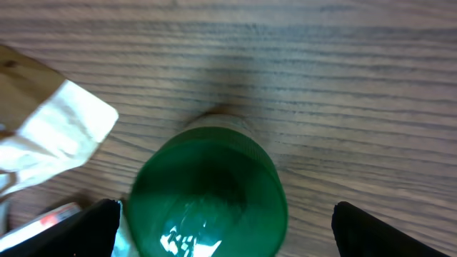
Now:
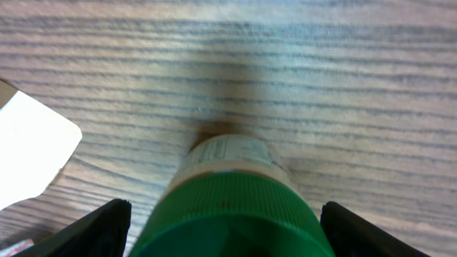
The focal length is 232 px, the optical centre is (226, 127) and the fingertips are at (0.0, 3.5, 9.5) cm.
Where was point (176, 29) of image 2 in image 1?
[198, 29]
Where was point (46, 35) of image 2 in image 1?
[93, 34]
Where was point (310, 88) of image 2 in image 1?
[305, 76]
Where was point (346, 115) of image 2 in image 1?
[335, 98]
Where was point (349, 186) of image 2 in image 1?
[340, 158]
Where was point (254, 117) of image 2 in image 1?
[260, 100]
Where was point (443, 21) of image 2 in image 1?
[410, 23]
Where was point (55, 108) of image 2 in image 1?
[96, 94]
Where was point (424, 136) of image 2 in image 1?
[399, 115]
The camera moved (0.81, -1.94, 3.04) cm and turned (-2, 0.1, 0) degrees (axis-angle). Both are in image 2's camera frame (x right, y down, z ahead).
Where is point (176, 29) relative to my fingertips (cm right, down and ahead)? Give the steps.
Match in image 1: (198, 29)
Lens distortion: small
Without the rotation = (198, 29) rotated by (2, -0.1, 0) degrees = (197, 19)
Parallax in x = 197 − 176 = 21 px
Pixels from centre = 197 − 226 = -29 px
Depth = (focal length × move right − pixels from centre × move ahead) ÷ parallax = (232 × 0.81 − (-29) × 3.04) ÷ 21 = (187.92 − (-88.16)) ÷ 21 = 276.08 ÷ 21 = 13.1 cm
Right of the camera = (x − centre x) × depth ÷ focal length = (176 − 226) × 13.1 ÷ 232 = -2.8 cm
Down from the camera = (y − centre y) × depth ÷ focal length = (29 − 127) × 13.1 ÷ 232 = -5.5 cm
Offset = (right, down, depth) − fingertips = (-2.8, -5.5, 13.1) − (0.0, 3.5, 9.5) = (-2.8, -9.0, 3.6) cm
Between the fingers? no
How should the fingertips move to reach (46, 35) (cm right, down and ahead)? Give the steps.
Match in image 1: (93, 34)
Lens distortion: small
Without the rotation = (93, 34) rotated by (2, -0.1, 0) degrees = (90, 24)
Parallax in x = 90 − 46 = 44 px
Pixels from centre = 90 − 226 = -136 px
Depth = (focal length × move right − pixels from centre × move ahead) ÷ parallax = (232 × 0.81 − (-136) × 3.04) ÷ 44 = (187.92 − (-413.44)) ÷ 44 = 601.36 ÷ 44 = 13.7 cm
Right of the camera = (x − centre x) × depth ÷ focal length = (46 − 226) × 13.7 ÷ 232 = -10.6 cm
Down from the camera = (y − centre y) × depth ÷ focal length = (35 − 127) × 13.7 ÷ 232 = -5.4 cm
Offset = (right, down, depth) − fingertips = (-10.6, -5.4, 13.7) − (0.0, 3.5, 9.5) = (-10.6, -8.9, 4.2) cm
Between the fingers? no
